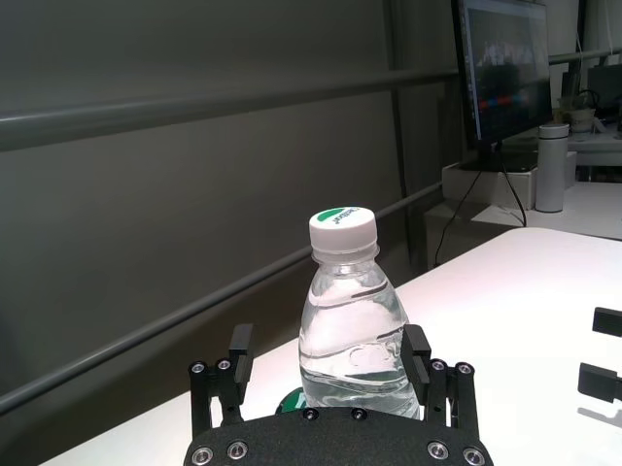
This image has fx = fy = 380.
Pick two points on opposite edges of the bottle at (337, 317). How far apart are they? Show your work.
Physical span ≈ 5.6 cm
Opposite edges: (301, 322), (402, 309)
Span in pixels = √((402 - 301)² + (322 - 309)²) = 102 px
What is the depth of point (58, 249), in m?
0.709
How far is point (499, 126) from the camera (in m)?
0.991
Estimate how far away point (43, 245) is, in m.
0.692
